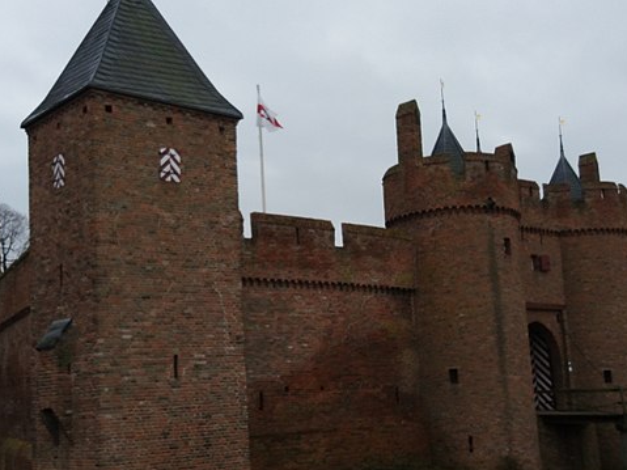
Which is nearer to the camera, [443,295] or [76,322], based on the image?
[76,322]

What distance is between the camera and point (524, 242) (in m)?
22.1

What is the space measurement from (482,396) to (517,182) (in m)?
5.88

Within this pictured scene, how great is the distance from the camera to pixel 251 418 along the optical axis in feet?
54.2

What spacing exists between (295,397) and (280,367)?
2.29ft

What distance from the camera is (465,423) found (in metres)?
18.7

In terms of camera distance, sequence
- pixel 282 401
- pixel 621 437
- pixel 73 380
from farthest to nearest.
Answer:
1. pixel 621 437
2. pixel 282 401
3. pixel 73 380

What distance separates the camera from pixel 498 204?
19.8 meters

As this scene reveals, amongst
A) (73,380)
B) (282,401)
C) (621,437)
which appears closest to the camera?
(73,380)

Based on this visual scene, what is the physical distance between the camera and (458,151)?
2050cm

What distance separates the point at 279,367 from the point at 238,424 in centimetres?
369

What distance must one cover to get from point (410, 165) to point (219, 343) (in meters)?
8.37

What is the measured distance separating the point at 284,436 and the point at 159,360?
4935 millimetres

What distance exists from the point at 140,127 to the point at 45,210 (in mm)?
2196

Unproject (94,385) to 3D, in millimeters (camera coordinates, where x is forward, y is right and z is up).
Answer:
(12211, -3181, -2190)

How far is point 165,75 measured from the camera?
14.1 m

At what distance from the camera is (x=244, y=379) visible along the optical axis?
45.1ft

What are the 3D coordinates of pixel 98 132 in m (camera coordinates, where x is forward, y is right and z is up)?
(12.99, -3.30, 1.57)

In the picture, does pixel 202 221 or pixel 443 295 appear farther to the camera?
pixel 443 295

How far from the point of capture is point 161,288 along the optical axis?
13068 millimetres

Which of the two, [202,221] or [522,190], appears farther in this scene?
[522,190]

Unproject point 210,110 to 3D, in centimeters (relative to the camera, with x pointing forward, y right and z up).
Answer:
(1410, -172, 207)

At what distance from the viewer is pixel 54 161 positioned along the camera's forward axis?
45.4ft
